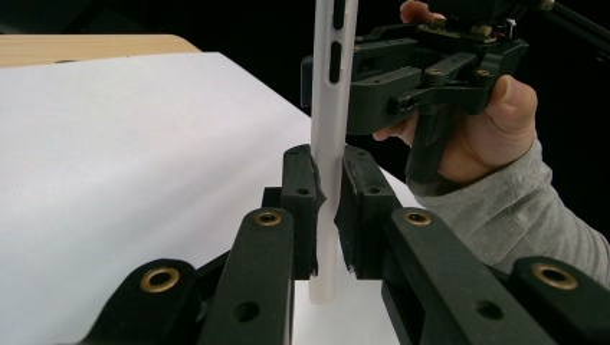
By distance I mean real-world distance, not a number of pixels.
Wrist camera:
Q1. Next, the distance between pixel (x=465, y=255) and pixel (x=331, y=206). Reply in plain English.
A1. I get 49 mm.

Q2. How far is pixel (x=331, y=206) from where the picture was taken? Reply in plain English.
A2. Approximately 106 mm.

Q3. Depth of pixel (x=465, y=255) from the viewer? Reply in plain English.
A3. Roughly 63 mm.

